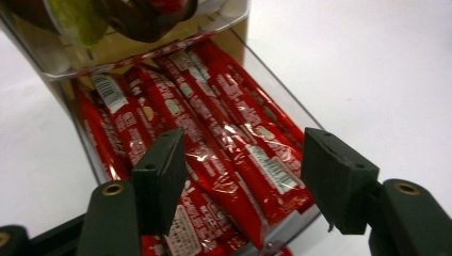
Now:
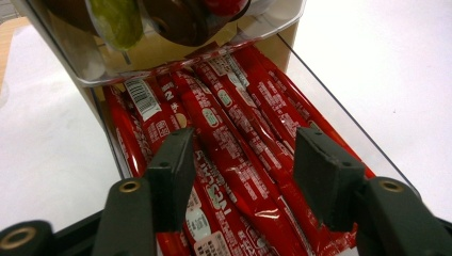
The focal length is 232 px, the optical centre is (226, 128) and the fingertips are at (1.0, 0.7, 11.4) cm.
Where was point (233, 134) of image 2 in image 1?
[194, 121]
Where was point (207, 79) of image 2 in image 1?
[170, 74]
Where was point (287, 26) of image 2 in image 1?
[238, 20]
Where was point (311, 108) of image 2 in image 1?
[265, 95]
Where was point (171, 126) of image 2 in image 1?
[137, 117]
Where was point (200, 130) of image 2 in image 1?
[164, 119]
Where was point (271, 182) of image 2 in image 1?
[227, 160]
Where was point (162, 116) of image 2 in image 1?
[129, 108]
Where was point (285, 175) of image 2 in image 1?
[239, 153]
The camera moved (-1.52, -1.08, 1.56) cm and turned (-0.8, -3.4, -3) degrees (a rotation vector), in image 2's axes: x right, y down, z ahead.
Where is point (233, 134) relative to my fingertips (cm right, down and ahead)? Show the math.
In image 1: (194, 121)
Lens distortion: small
With the camera's turn undone = (194, 121) rotated by (0.8, 3.4, 3) degrees = (208, 117)
Parallax in x = 208 - 233 = -25 px
Pixels from centre = 208 - 226 = -18 px
Depth = (focal length * move right - pixels from centre * move ahead) / parallax = (232 * (-1.52) - (-18) * 1.56) / (-25) = (-352.64 - (-28.08)) / (-25) = -324.56 / (-25) = 13.0 cm
Right of the camera = (x - centre x) * depth / focal length = (233 - 226) * 13.0 / 232 = 0.4 cm
Down from the camera = (y - centre y) * depth / focal length = (134 - 128) * 13.0 / 232 = 0.3 cm
Offset = (right, down, depth) - fingertips = (0.4, 0.3, 13.0) - (1.0, 0.7, 11.4) = (-0.6, -0.4, 1.6) cm
Is that point where the fingertips would close? no
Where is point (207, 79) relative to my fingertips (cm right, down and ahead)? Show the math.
In image 1: (170, 74)
Lens distortion: small
With the camera's turn undone = (170, 74) rotated by (0.8, 3.4, 3) degrees = (187, 69)
Parallax in x = 187 - 207 = -20 px
Pixels from centre = 187 - 226 = -39 px
Depth = (focal length * move right - pixels from centre * move ahead) / parallax = (232 * (-1.52) - (-39) * 1.56) / (-20) = (-352.64 - (-60.84)) / (-20) = -291.8 / (-20) = 14.6 cm
Right of the camera = (x - centre x) * depth / focal length = (207 - 226) * 14.6 / 232 = -1.2 cm
Down from the camera = (y - centre y) * depth / focal length = (79 - 128) * 14.6 / 232 = -3.1 cm
Offset = (right, down, depth) - fingertips = (-1.2, -3.1, 14.6) - (1.0, 0.7, 11.4) = (-2.2, -3.8, 3.2) cm
Is that point where the fingertips would close? no
